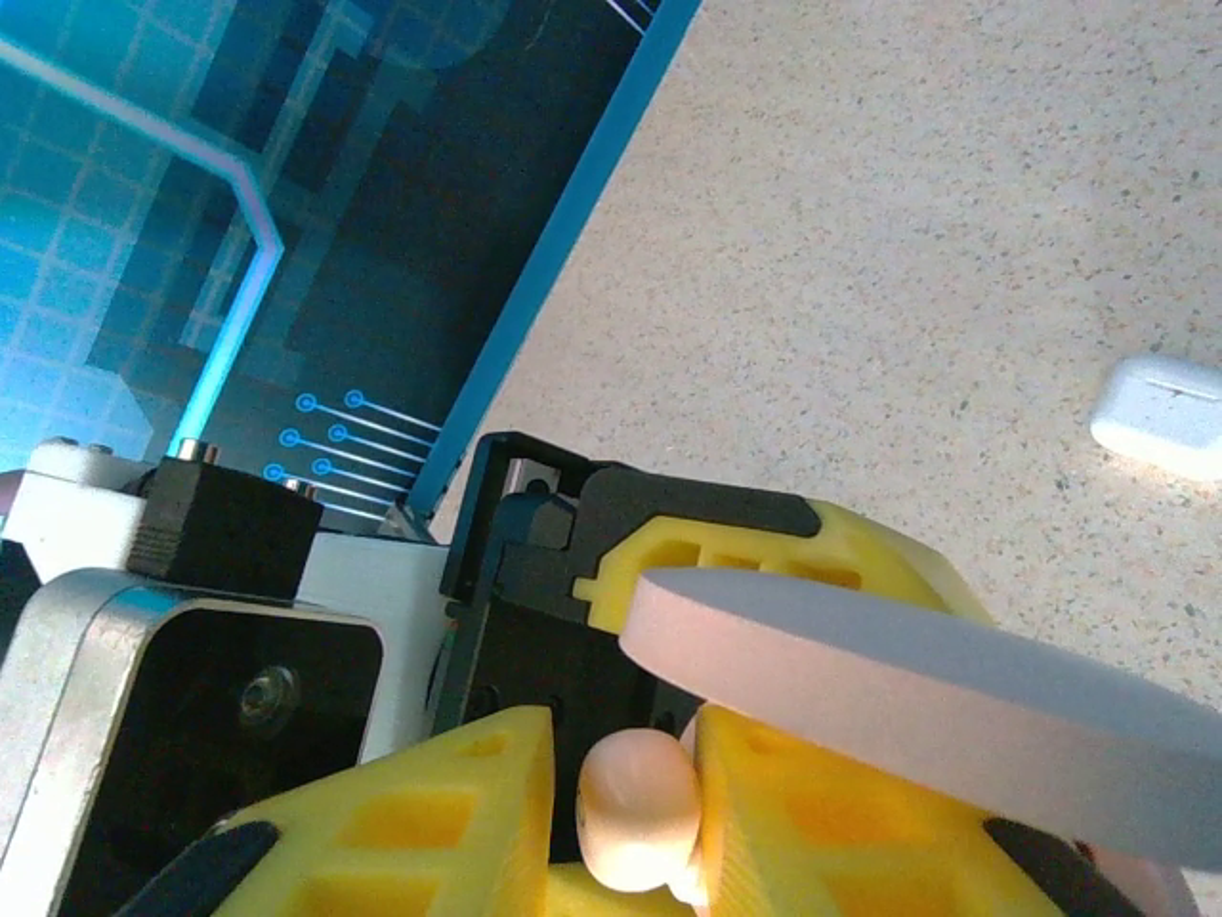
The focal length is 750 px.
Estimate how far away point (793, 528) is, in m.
0.105
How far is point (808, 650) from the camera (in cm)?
6.0
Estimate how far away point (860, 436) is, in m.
0.427
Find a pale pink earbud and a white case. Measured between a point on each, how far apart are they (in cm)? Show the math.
Pale pink earbud: pixel (640, 803), depth ≈ 8.2 cm
White case: pixel (1165, 411), depth ≈ 30.7 cm
Difference in the image plane ≈ 23.4 cm
Depth difference = 30.7 - 8.2 = 22.5 cm
Total distance = √(difference in the image plane² + depth difference²) = √(23.4² + 22.5²) = 32.5 cm
